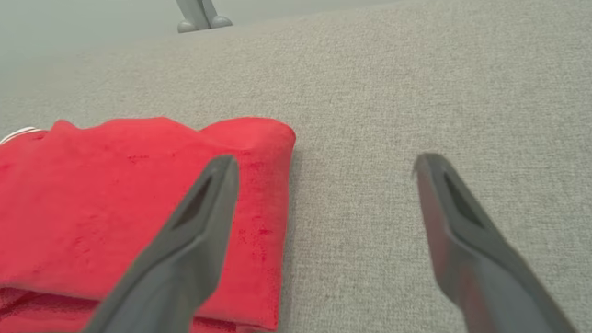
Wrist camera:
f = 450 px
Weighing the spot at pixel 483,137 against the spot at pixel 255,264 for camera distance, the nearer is the spot at pixel 255,264.
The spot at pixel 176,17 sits 0.837 m from the camera.
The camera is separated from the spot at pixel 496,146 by 0.247 m.
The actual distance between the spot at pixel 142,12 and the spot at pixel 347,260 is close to 0.773 m.
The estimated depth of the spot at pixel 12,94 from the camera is 0.505 m.
